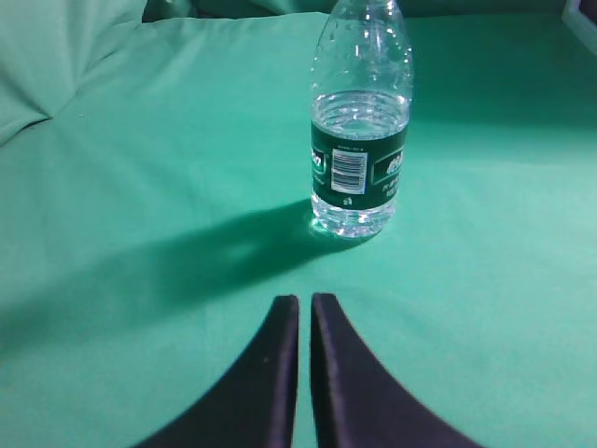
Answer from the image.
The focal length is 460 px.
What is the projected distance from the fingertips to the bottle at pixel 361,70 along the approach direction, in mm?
Around 155 mm
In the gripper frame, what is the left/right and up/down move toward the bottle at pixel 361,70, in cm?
Right: 3.0 cm and up: 5.3 cm
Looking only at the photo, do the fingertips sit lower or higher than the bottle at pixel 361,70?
Lower
